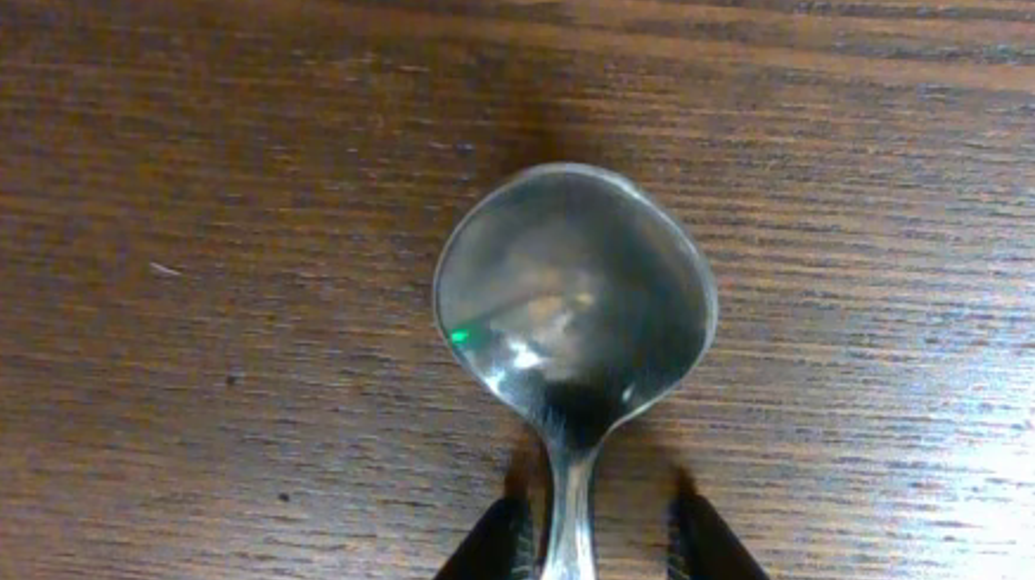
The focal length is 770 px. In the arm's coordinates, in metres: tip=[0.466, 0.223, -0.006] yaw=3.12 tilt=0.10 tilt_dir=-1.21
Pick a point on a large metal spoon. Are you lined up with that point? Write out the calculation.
Large metal spoon: at (574, 282)
Where the gripper would land: (599, 533)
Gap right in the image ~ -0.003 m
Gap up in the image ~ 0.035 m
Image right, in the arm's axes = (cos(yaw), sin(yaw)) = (cos(3.12), sin(3.12)) = (-1.000, 0.022)
Image up, in the arm's axes = (-sin(yaw), cos(yaw)) = (-0.022, -1.000)
Move = gap right * image right + gap up * image up = -0.003 * (-1.000, 0.022) + 0.035 * (-0.022, -1.000) = (0.002, -0.035) m
New position = tip + move = (0.466, 0.223) + (0.002, -0.035) = (0.468, 0.188) m
Length of the move = sqrt(0.002**2 + (-0.035)**2) = 0.035 m
Lined up (within 0.02 m)? 0.035 >= 0.02, so no
